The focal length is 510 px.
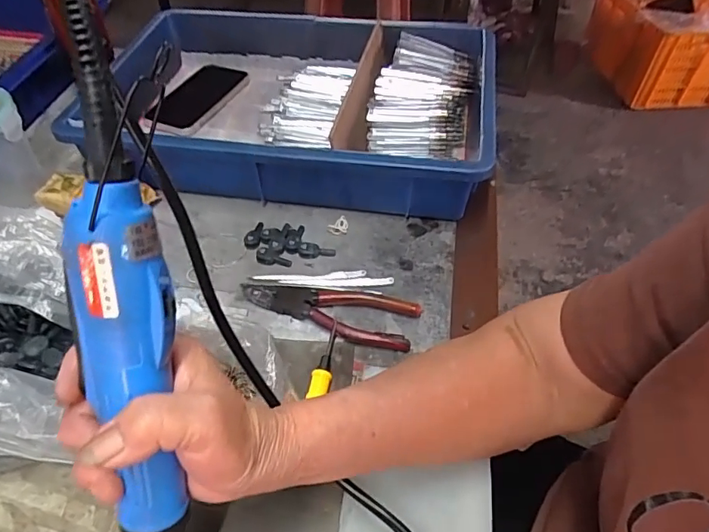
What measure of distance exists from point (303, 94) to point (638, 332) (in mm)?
454

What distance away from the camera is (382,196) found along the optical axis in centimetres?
48.4

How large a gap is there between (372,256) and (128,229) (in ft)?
1.004

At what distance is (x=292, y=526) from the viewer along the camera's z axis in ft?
1.063

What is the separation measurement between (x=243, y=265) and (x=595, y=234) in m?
1.096

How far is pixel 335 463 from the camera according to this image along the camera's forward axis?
27.7 cm

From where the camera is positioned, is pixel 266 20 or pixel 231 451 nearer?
pixel 231 451

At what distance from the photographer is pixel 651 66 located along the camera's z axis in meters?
1.466

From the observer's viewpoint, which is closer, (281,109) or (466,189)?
(466,189)

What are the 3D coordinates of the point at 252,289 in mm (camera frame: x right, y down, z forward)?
(-91, 20, 445)

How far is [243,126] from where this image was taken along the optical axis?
0.617 m

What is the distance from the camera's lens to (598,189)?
1406mm

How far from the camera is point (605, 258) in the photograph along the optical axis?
126.7 centimetres

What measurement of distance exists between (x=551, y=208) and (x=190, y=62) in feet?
3.316

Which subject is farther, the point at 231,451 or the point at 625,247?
the point at 625,247

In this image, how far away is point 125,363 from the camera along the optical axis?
0.208 meters

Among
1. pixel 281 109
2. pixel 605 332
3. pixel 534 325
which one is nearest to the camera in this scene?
pixel 605 332

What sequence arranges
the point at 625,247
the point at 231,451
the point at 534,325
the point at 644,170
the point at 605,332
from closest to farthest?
the point at 231,451
the point at 605,332
the point at 534,325
the point at 625,247
the point at 644,170

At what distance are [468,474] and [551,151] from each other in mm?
1387

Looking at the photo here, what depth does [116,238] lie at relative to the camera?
19.2 centimetres

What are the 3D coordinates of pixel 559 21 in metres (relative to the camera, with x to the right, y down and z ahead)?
(0.696, -0.834, 1.821)

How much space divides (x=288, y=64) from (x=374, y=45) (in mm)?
139

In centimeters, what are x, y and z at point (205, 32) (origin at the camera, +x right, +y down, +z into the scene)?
(-19.4, -30.3, 66.2)
